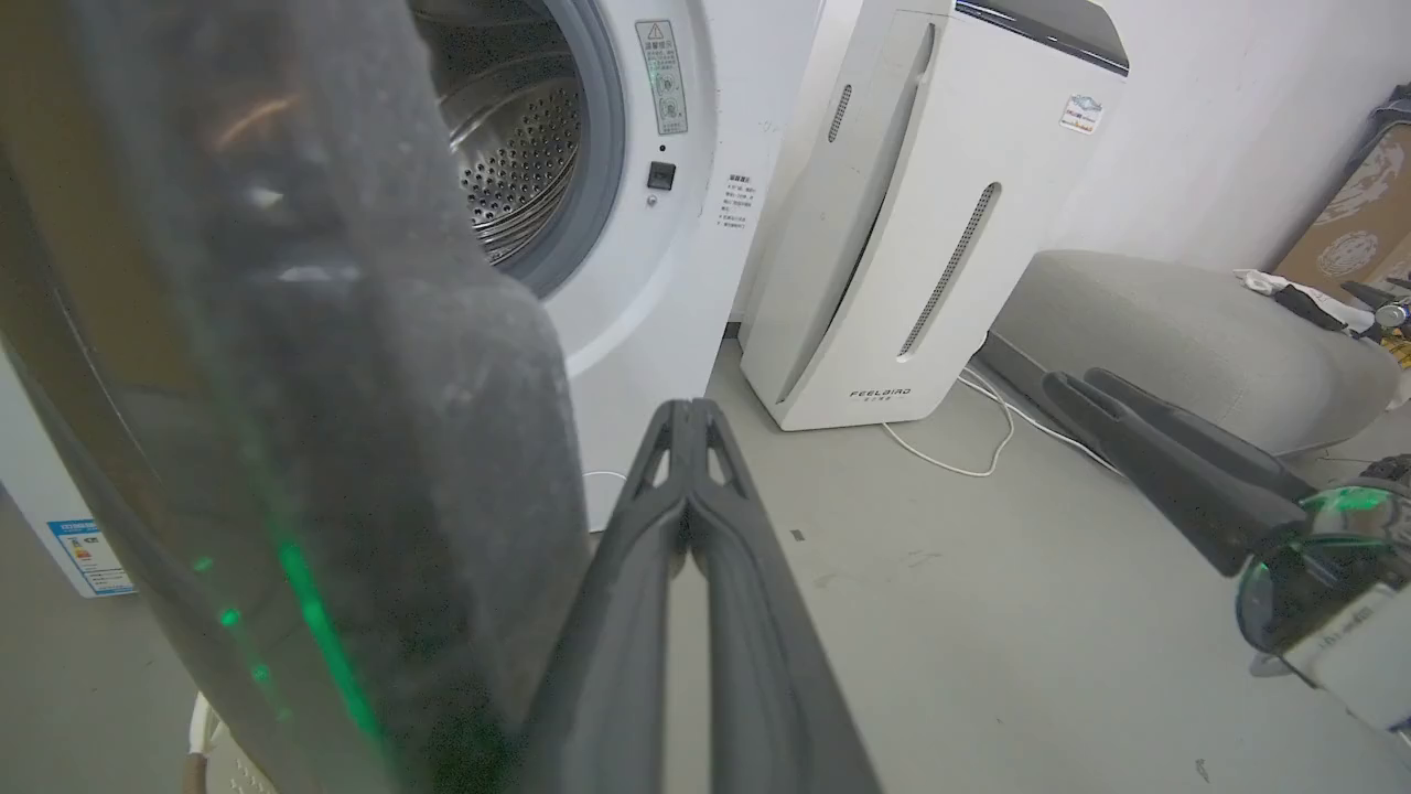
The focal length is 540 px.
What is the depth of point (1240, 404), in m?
0.82
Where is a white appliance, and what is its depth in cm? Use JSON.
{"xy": [977, 86], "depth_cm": 65.5}
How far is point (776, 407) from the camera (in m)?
1.01
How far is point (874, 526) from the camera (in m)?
0.86
